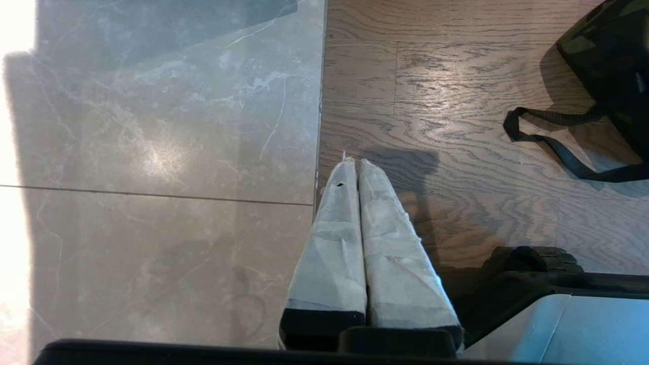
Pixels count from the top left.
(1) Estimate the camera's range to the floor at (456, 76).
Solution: That's 55.1 cm.
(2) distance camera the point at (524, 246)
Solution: It's 52.7 cm away.
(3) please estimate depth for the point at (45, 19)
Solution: 55.6 cm.
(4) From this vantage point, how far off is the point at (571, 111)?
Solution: It's 55.0 cm away.
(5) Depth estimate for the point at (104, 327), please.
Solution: 58.4 cm from the camera.
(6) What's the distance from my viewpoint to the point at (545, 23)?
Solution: That's 54.3 cm.
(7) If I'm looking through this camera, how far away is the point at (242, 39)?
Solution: Around 55.0 cm.
